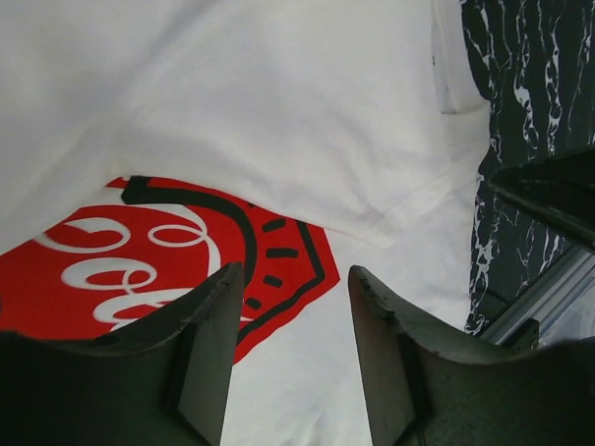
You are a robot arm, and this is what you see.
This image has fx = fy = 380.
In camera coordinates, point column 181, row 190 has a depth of 19.2 centimeters.
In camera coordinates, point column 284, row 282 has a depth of 24.3 centimeters.
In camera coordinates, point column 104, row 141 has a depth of 16.5 centimeters.
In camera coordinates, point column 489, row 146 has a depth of 33.7 centimeters.
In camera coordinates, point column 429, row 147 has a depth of 28.7 centimeters.
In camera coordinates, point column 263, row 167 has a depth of 21.0 centimeters.
